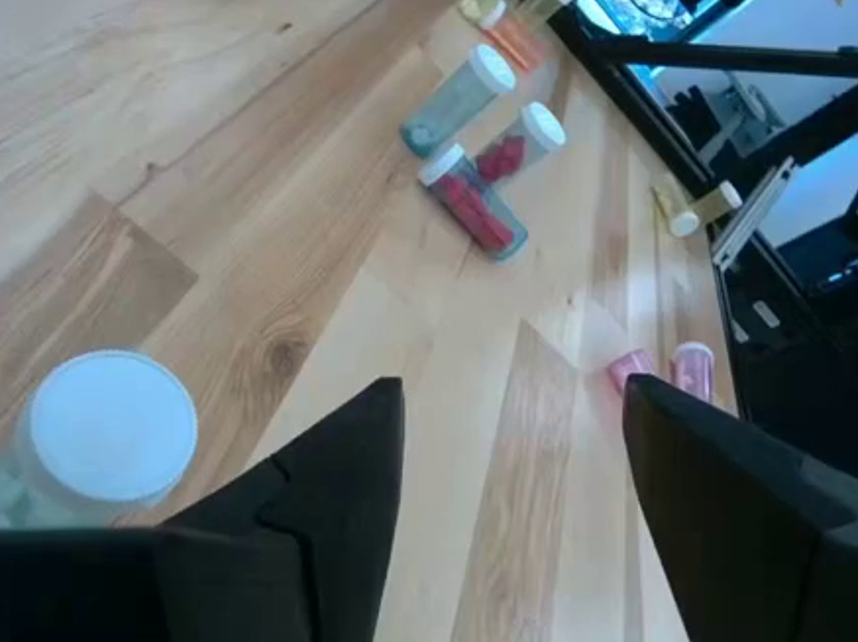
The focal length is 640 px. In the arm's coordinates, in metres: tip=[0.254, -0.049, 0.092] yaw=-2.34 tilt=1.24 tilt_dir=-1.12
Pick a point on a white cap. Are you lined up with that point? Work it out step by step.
White cap: at (485, 61)
Going straight down, the gripper lands at: (211, 561)
Gap right in the picture ~ 0.042 m
Gap up in the picture ~ 0.228 m
Picture right, in the arm's axes = (cos(yaw), sin(yaw)) = (cos(-2.34), sin(-2.34)) = (-0.696, -0.718)
Picture up, in the arm's axes = (-sin(yaw), cos(yaw)) = (0.718, -0.696)
Move = gap right * picture right + gap up * picture up = 0.042 * (-0.696, -0.718) + 0.228 * (0.718, -0.696) = (0.134, -0.189) m
New position = tip + move = (0.254, -0.049) + (0.134, -0.189) = (0.388, -0.238) m
Distance to move = sqrt(0.134**2 + (-0.189)**2) = 0.232 m
Lined up (within 0.02 m)? 0.232 >= 0.02, so no
